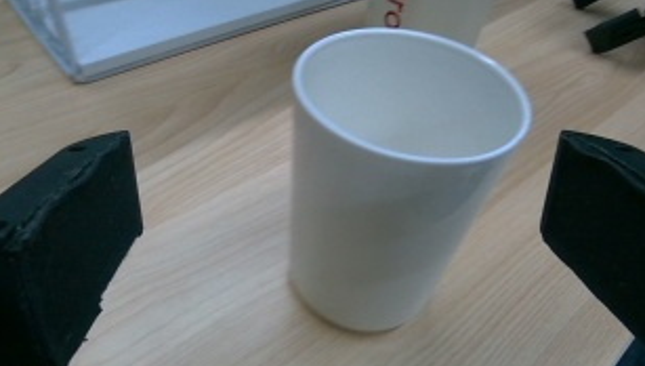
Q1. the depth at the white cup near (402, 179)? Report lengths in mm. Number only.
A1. 125

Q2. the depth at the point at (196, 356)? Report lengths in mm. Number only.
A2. 182

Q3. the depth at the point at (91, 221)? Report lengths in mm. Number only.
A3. 77

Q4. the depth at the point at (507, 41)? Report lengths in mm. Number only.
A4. 401

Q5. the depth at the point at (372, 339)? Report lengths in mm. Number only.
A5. 194

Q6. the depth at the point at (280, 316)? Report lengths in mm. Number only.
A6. 197

